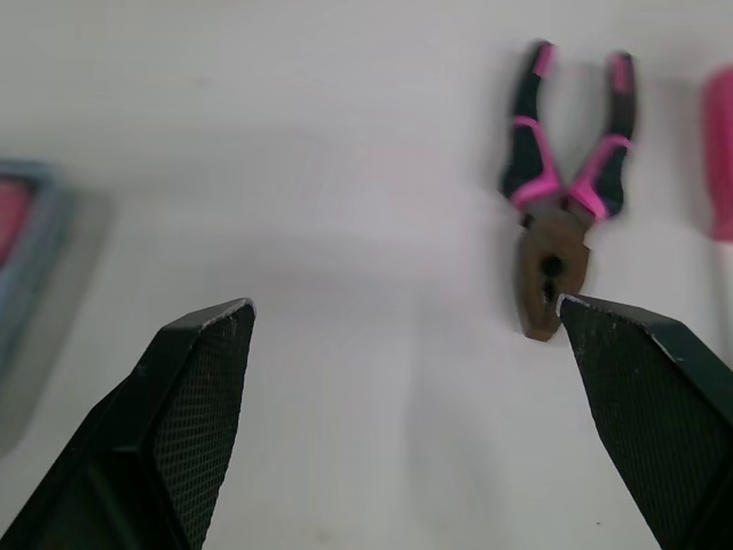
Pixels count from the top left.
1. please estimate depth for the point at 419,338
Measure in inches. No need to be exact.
7
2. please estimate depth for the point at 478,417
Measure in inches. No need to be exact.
6
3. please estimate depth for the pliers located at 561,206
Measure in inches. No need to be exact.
7
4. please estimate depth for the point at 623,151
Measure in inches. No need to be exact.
7
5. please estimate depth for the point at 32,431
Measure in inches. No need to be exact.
6
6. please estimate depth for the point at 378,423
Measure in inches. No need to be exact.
6
